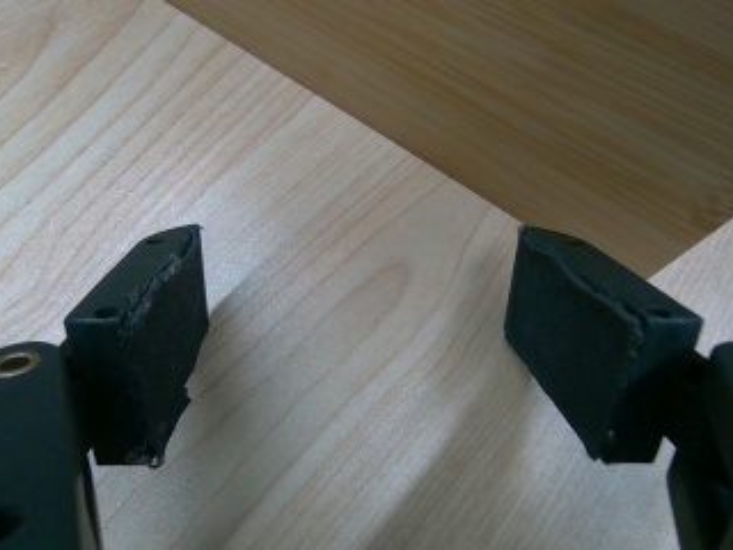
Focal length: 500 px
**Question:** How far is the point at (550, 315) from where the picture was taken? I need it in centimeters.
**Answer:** 8.6

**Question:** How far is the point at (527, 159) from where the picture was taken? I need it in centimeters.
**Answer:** 10.5

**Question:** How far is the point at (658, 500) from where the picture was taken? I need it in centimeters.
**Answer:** 9.6

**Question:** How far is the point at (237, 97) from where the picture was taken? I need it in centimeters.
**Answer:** 12.9

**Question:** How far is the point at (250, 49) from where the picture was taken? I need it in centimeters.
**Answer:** 13.5

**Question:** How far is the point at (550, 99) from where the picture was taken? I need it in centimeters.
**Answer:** 9.2

